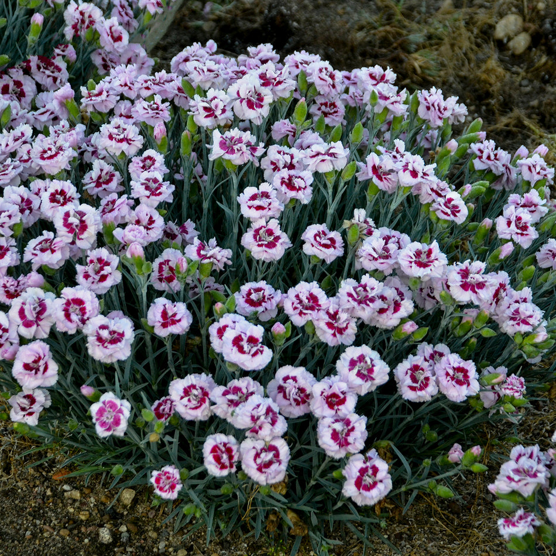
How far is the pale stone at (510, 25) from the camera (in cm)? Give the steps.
Opposite edges: (494, 37), (522, 17)
True size ≈ 4.3 cm
Size in the image = sqrt((522 - 494)^2 + (37 - 17)^2) = 34 px
Focal length ≈ 1660 px
Distance from the camera = focal length * true size / size in the image = 1660 * 4.3 / 34 = 209.9 cm
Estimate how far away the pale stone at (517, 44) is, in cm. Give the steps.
Opposite edges: (510, 50), (530, 35)
True size ≈ 3.1 cm
Size in the image = sqrt((530 - 510)^2 + (50 - 35)^2) = 25 px
Distance from the camera = focal length * true size / size in the image = 1660 * 3.1 / 25 = 205.8 cm
